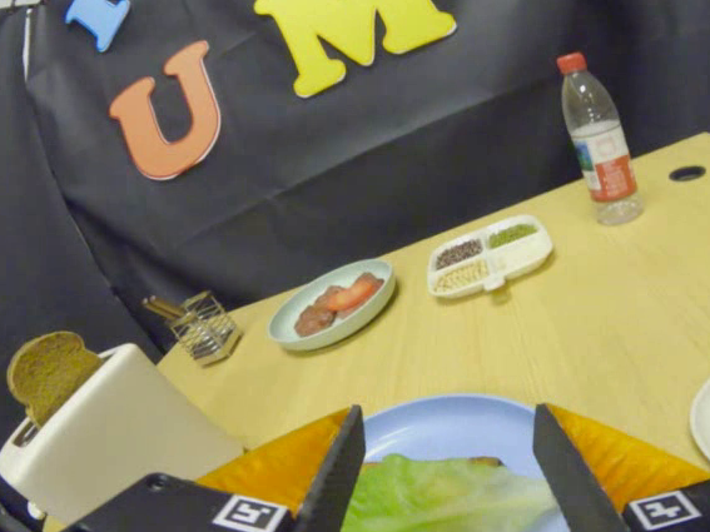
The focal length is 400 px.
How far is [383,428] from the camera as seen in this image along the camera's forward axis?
0.287 meters

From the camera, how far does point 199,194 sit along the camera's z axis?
0.867 meters

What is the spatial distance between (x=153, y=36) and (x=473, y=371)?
106.9cm

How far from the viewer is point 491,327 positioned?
1.211 feet

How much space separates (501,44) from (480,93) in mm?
128

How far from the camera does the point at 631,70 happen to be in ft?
1.945

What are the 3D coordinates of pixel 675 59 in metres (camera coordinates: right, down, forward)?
(0.647, -0.504, 0.535)

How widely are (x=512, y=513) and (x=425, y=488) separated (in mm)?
56

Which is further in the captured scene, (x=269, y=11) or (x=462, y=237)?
(x=269, y=11)

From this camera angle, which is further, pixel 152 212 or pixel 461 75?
pixel 152 212

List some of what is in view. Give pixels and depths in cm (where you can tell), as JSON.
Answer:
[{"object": "green lettuce leaf", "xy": [416, 525], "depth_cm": 18.0}, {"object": "blue plate", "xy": [460, 424], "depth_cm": 25.9}, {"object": "water bottle", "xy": [601, 144]}, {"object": "pale green dish", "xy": [332, 303], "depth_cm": 57.7}, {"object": "brown bread slice", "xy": [49, 374]}, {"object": "small wire rack", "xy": [200, 324]}]

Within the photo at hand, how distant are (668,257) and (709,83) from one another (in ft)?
2.182

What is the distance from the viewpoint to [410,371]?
0.373 metres

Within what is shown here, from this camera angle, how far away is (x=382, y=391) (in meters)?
0.365

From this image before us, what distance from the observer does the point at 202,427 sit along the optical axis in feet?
1.014

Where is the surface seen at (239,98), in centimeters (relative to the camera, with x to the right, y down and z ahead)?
(-27.2, -40.0, 78.3)

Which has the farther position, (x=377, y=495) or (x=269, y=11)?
(x=269, y=11)

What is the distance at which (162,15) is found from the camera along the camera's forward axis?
28.74 inches
